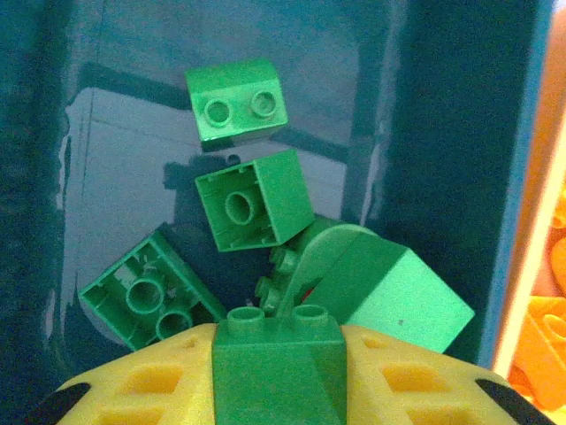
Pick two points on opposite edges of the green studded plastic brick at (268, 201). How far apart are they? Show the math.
Physical span ≈ 4.1 cm
Opposite edges: (208, 219), (306, 190)
Apparent span = √((306 - 208)² + (219 - 190)²) = 102 px
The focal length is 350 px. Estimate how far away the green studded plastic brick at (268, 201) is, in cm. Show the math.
Depth = focal length · physical span / apparent span = 350 · 4.1 / 102 = 14.1 cm
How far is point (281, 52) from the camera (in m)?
0.149
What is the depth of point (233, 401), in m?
0.077
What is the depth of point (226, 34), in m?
0.143
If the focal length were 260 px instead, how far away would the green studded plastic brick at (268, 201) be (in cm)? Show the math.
Depth = focal length · physical span / apparent span = 260 · 4.1 / 102 = 10.5 cm
